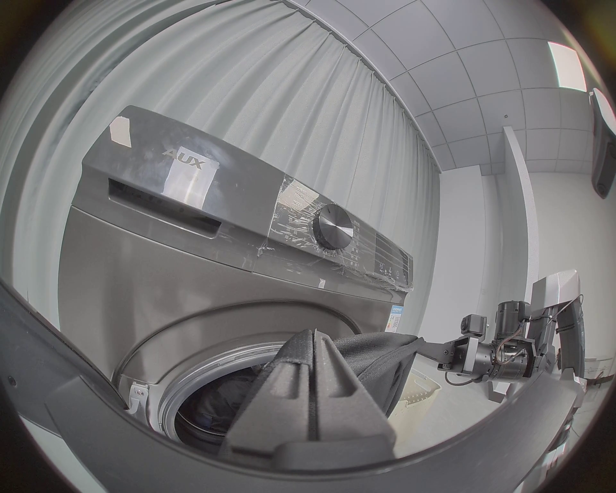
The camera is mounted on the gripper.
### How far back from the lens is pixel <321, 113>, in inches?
Depth: 35.0 inches.

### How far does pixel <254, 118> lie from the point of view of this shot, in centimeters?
67.0 centimeters from the camera.

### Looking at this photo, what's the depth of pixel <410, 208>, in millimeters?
Looks like 1531 millimeters.

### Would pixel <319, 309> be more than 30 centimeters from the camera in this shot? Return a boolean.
False

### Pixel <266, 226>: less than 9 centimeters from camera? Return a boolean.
False

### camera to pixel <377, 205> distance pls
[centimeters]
The camera is 117.3 centimeters from pixel <377, 205>.

